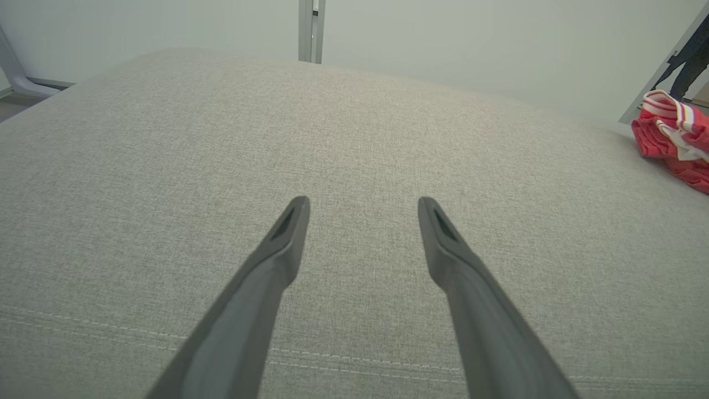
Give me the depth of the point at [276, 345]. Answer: 16.8 cm
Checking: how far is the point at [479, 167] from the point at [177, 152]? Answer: 28.3 cm
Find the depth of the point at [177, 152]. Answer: 23.3 cm
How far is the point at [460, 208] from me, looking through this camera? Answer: 23.1 cm
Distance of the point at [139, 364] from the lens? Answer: 16.6 cm
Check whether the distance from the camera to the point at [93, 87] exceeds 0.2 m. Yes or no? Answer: yes
